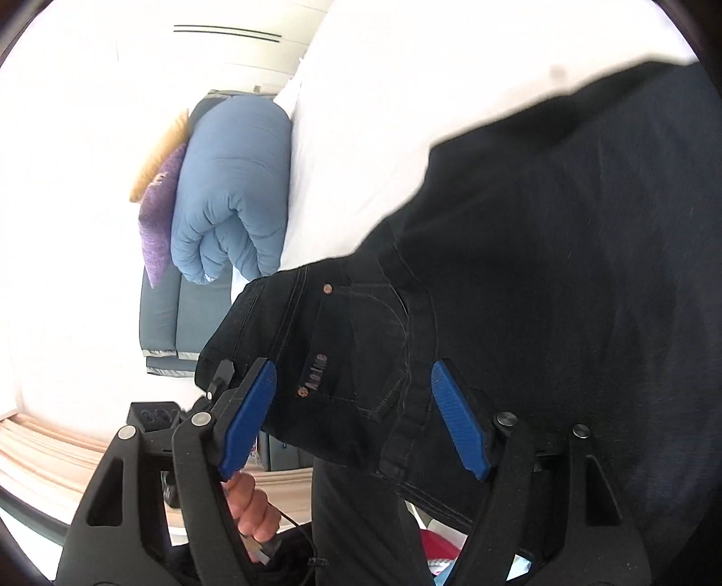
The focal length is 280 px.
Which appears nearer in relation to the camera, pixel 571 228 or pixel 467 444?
pixel 467 444

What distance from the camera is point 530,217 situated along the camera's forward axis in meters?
0.13

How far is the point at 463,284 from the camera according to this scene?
0.17 m

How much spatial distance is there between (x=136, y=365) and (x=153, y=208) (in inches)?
64.63

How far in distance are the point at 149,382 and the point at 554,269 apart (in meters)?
2.62

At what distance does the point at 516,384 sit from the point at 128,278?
2504mm

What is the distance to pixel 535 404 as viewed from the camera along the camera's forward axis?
0.12 m

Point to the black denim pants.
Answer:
(519, 280)

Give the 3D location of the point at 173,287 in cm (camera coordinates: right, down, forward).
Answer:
(-132.2, -7.2, 170.2)

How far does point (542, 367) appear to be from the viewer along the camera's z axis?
0.398ft

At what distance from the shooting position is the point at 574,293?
11.1 cm

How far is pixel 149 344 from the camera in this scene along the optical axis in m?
1.71

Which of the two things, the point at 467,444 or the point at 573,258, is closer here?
the point at 467,444

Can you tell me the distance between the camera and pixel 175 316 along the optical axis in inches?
68.62

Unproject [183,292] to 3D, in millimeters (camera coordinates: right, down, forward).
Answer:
(-1264, -40, 1749)

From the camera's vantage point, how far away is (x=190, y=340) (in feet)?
6.00

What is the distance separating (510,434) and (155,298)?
2.21 m
